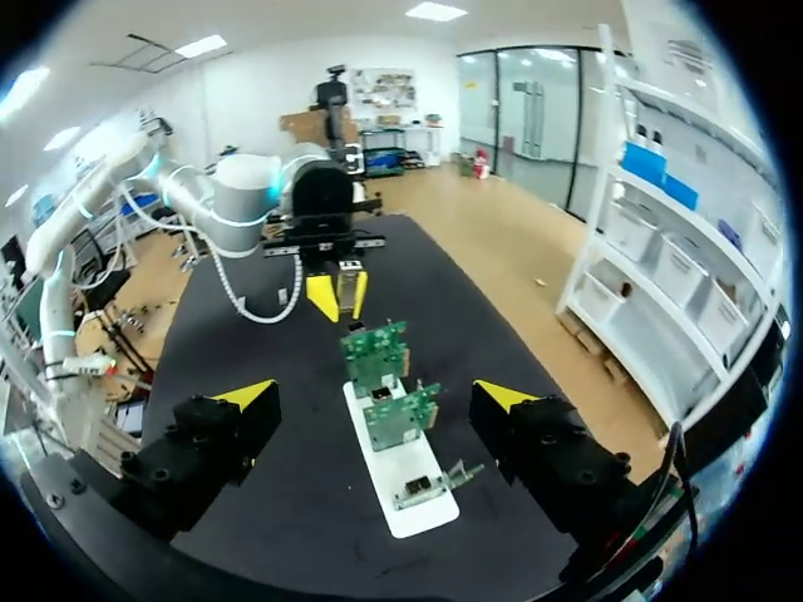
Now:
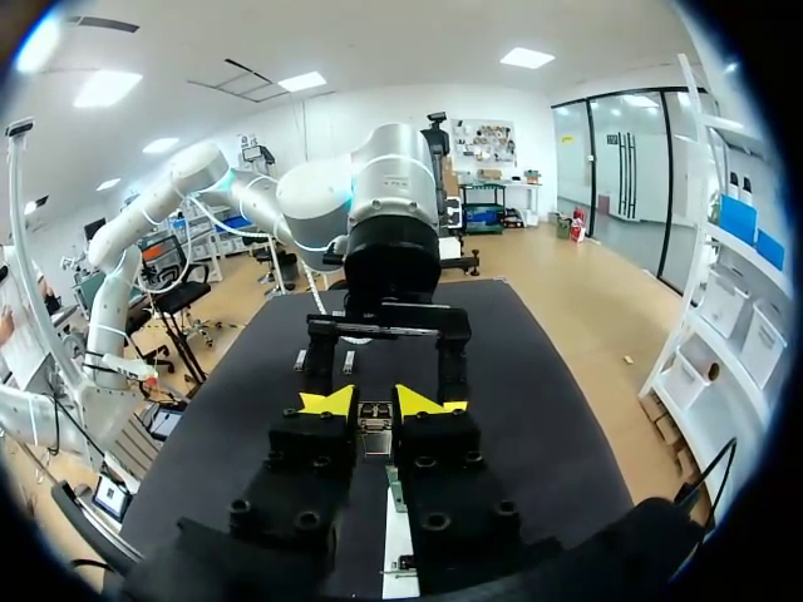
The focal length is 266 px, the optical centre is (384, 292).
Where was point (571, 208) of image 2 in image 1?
[473, 148]
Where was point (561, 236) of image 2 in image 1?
[464, 174]
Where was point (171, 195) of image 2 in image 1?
[104, 185]
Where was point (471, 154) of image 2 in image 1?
[370, 102]
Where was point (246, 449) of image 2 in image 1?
[218, 394]
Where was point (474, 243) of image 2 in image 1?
[377, 186]
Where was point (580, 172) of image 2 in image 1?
[483, 115]
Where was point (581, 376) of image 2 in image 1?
[493, 298]
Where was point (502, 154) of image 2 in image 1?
[402, 101]
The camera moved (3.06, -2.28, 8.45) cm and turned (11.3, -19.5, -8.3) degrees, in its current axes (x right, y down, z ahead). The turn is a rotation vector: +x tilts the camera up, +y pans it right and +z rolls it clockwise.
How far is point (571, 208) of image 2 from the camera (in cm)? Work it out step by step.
In image 1: (473, 148)
Lens distortion: too large to triangulate
Depth by eye ~ 345.1 cm
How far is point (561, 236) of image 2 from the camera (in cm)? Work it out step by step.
In image 1: (464, 174)
Lens distortion: too large to triangulate
Depth by eye ~ 319.9 cm
